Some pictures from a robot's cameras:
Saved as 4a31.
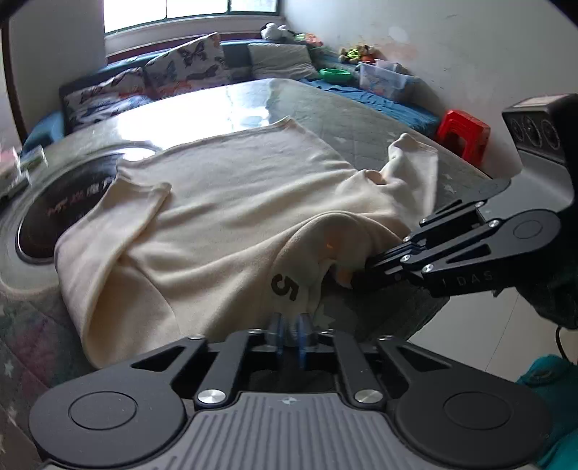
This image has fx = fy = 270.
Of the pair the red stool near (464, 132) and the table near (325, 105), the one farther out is the red stool.
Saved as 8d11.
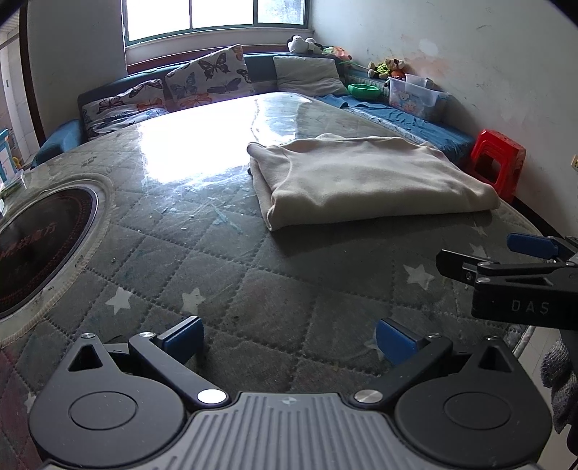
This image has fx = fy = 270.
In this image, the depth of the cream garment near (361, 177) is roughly 9.7 in.
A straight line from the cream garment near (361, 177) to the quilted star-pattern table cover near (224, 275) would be 6.1 in long.
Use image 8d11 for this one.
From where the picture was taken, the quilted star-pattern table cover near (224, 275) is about 7.4 in away.
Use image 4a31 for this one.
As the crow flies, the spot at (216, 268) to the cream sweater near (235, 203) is 3.8 in.
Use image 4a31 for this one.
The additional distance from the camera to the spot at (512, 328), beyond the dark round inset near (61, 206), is 29.8 in.
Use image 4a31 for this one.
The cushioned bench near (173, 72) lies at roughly 58.4 in from the camera.
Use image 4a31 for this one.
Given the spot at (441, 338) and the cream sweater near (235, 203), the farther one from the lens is the spot at (441, 338).
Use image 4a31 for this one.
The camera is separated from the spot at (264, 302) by 6.8 in.
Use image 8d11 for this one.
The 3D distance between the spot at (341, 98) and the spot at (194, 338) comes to 85.5 in.
